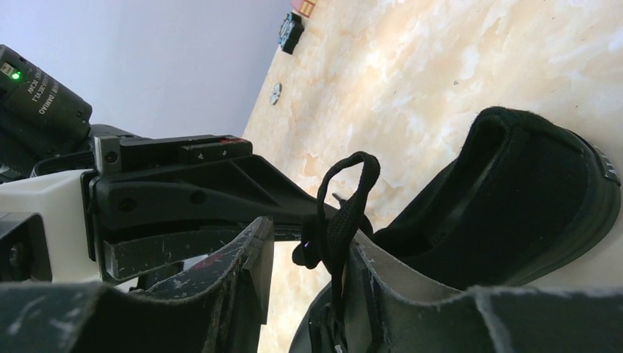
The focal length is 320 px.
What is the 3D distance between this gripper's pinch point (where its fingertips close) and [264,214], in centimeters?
3.5

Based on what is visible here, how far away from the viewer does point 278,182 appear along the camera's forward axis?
0.210m

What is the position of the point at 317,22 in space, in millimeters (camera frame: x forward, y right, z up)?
(472, 9, 233)

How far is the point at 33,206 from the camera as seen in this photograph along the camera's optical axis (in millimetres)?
137

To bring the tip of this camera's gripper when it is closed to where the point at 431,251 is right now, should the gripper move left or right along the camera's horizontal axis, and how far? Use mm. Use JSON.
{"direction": "right", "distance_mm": 61}

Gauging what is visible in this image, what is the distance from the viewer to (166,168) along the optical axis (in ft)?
0.564

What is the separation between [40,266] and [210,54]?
0.585m

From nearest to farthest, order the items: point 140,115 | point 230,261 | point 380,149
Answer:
point 230,261 < point 380,149 < point 140,115

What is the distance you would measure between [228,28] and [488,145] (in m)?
0.620

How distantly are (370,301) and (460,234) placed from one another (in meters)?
0.087

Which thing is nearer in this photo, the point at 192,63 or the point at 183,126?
the point at 192,63

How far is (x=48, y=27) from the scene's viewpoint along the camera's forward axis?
0.545 m

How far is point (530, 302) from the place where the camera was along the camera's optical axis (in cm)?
3.2

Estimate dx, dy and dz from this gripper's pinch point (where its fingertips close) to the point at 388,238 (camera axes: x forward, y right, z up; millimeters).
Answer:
(19, 44, -11)

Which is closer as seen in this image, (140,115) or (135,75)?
(135,75)

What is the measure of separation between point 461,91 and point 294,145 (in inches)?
10.13

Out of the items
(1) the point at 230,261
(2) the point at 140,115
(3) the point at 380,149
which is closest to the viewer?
(1) the point at 230,261

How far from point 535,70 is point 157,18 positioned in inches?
24.51

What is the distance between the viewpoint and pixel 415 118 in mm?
254

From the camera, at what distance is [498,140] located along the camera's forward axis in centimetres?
12.5

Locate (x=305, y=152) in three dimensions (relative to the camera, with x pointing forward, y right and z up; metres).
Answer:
(0.411, -0.007, 0.034)

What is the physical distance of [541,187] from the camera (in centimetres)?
13.0

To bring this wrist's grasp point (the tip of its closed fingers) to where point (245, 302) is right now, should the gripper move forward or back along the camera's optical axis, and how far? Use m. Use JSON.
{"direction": "back", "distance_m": 0.058}

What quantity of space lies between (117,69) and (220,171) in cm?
56.8

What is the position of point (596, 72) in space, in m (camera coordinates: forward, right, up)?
(0.154, 0.140, 0.052)

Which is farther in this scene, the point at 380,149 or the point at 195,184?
the point at 380,149

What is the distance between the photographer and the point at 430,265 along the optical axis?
152 millimetres
